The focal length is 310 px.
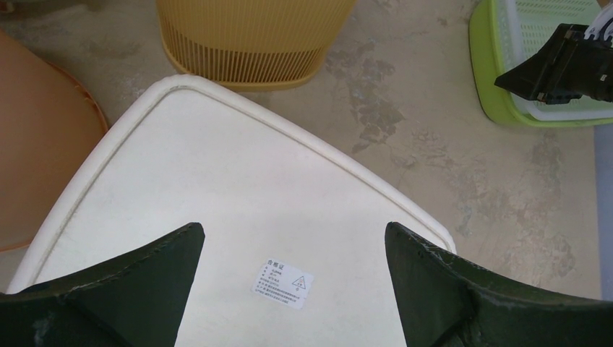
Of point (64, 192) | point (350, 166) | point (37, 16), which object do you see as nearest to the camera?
point (64, 192)

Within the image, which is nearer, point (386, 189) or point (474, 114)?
point (386, 189)

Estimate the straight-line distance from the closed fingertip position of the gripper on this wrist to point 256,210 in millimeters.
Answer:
119

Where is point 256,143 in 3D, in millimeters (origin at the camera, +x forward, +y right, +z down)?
(265, -46, -28)

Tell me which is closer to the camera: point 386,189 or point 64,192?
point 64,192

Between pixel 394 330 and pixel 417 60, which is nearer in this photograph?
pixel 394 330

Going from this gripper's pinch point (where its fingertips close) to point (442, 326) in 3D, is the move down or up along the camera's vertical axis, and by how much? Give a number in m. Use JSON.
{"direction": "down", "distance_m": 0.018}

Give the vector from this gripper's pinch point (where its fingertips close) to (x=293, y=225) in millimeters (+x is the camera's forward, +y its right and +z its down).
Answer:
(120, -8, 18)

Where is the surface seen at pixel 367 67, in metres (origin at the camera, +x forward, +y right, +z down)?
(0.524, 0.096, -0.184)

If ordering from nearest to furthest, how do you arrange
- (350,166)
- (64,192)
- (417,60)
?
(64,192), (350,166), (417,60)

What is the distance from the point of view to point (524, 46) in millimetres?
609

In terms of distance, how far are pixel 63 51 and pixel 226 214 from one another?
0.347 metres

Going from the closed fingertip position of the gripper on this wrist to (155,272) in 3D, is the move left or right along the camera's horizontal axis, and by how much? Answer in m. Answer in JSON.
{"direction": "left", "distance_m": 0.043}

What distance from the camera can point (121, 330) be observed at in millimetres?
82

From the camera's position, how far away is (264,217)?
263mm

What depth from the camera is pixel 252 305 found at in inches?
10.03

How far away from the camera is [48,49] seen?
1.287 ft

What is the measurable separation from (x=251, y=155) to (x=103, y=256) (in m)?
0.134

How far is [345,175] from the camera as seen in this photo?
0.286 m

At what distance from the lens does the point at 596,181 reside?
2.183 ft

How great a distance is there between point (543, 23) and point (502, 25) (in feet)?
0.770

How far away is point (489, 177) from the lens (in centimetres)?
58.1

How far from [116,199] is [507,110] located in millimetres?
576

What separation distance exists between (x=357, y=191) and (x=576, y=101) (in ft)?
1.658

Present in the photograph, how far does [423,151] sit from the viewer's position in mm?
543

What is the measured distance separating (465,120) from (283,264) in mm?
474

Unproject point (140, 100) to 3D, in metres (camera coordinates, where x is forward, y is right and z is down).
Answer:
(0.242, -0.134, -0.060)
